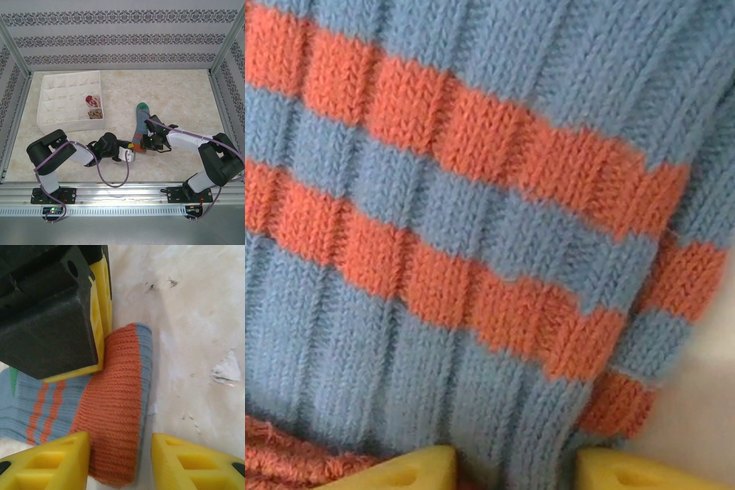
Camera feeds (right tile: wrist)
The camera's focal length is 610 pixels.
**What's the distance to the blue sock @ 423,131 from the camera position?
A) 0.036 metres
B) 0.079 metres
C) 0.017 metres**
B)

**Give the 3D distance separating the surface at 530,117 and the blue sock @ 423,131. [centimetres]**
1.4 centimetres

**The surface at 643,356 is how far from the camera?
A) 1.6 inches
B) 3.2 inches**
B)

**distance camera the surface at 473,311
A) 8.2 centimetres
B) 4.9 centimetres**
A)

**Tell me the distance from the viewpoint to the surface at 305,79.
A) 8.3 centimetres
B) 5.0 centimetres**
A)

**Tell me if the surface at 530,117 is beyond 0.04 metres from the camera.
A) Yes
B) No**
A)

